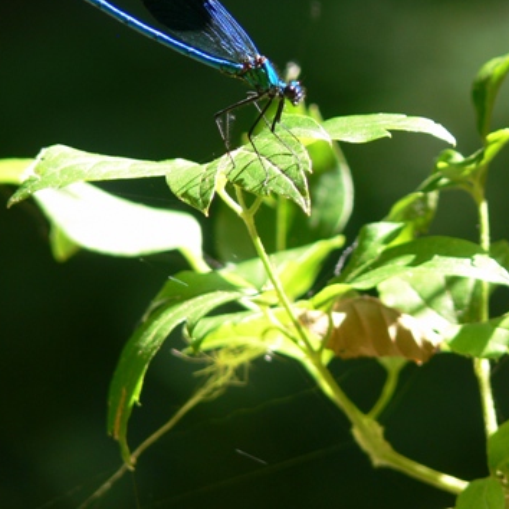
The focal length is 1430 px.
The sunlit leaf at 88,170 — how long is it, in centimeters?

approximately 2.8cm

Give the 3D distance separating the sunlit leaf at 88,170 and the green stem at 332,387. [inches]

approximately 2.3in

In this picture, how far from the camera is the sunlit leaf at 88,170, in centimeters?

approximately 21.6cm

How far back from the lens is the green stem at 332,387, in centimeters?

approximately 24.4cm

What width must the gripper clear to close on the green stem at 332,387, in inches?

approximately 0.1in

